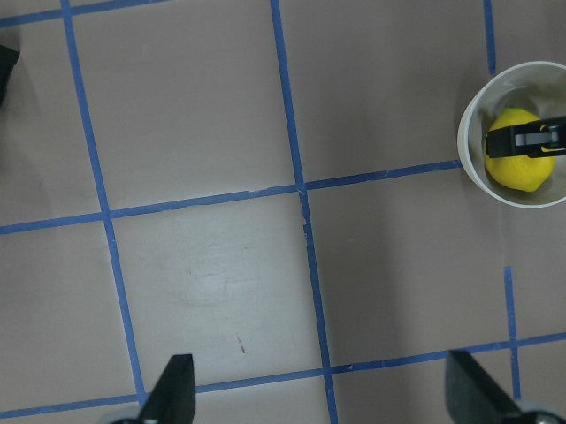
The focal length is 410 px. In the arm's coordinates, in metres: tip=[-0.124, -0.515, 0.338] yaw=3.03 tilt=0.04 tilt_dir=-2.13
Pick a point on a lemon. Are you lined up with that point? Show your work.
Lemon: pixel (519, 172)
Going straight down, the gripper lands at: (293, 238)
Gap right in the image ≈ 0.240 m
Gap up in the image ≈ 0.073 m
Image right, in the arm's axes = (cos(yaw), sin(yaw)) = (cos(3.03), sin(3.03)) = (-0.994, 0.111)
Image up, in the arm's axes = (-sin(yaw), cos(yaw)) = (-0.111, -0.994)
Move = gap right × image right + gap up × image up = 0.240 × (-0.994, 0.111) + 0.073 × (-0.111, -0.994) = (-0.247, -0.046) m
New position = tip + move = (-0.124, -0.515) + (-0.247, -0.046) = (-0.371, -0.561) m
Length of the move = √((-0.247)² + (-0.046)²) = 0.251 m
Lined up (within 0.02 m)? 0.251 ≥ 0.02, so no
